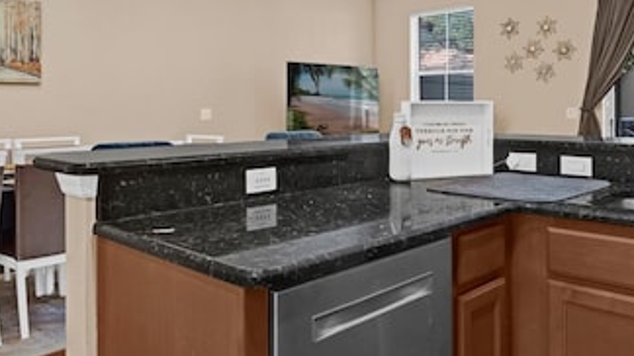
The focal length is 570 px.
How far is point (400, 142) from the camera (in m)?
2.18
